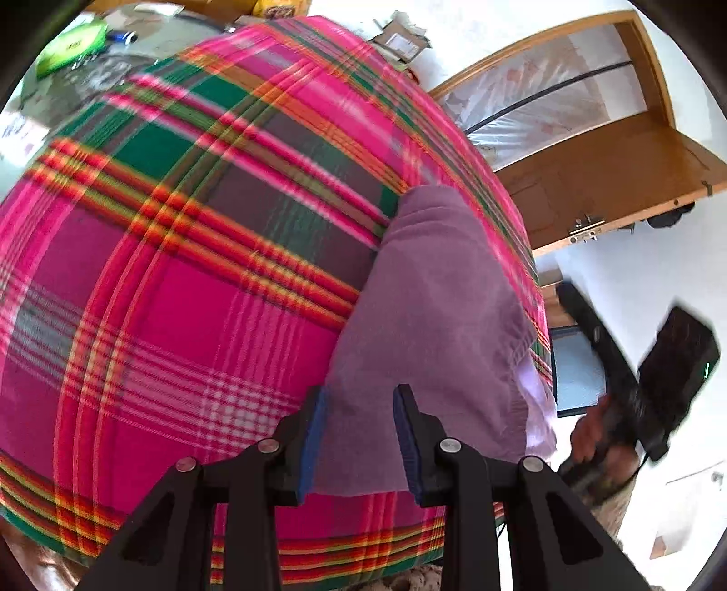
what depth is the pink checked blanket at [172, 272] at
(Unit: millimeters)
Around 99 mm.
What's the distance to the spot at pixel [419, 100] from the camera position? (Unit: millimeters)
I'd say 387 mm.
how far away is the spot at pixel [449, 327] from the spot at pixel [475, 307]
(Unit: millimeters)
Approximately 34 mm.
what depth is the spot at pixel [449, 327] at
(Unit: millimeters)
Roughly 154 mm.
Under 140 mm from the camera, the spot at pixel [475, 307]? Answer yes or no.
No
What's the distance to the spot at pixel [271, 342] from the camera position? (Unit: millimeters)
124 mm from the camera.
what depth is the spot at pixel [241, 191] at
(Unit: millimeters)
I'd estimate 129 mm.
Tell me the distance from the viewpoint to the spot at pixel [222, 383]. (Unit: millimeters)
105 mm from the camera.
